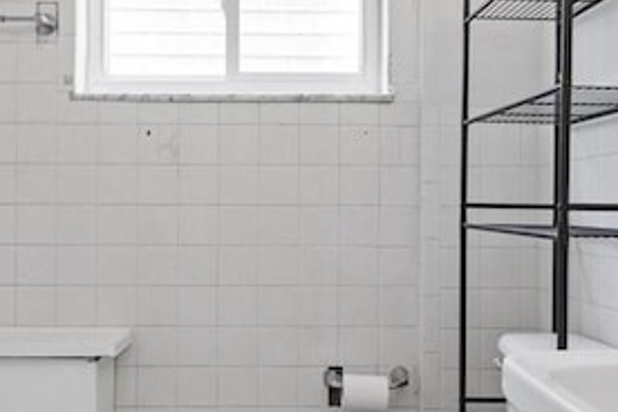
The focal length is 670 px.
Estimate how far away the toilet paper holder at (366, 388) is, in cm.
187.6
